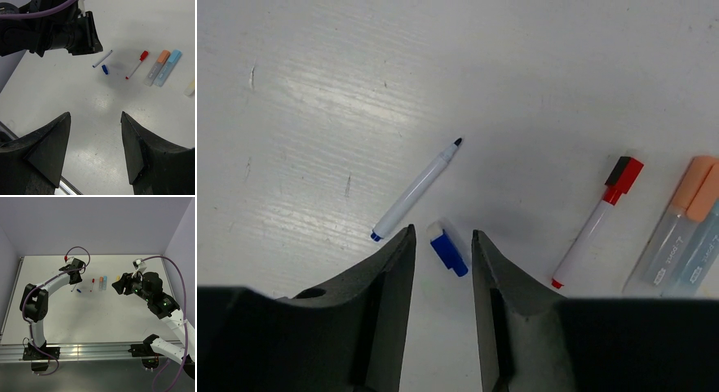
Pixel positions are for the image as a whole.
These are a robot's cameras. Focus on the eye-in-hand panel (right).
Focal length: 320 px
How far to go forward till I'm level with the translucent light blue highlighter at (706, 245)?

0.041 meters

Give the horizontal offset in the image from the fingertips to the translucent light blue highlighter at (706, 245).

right by 0.188 meters

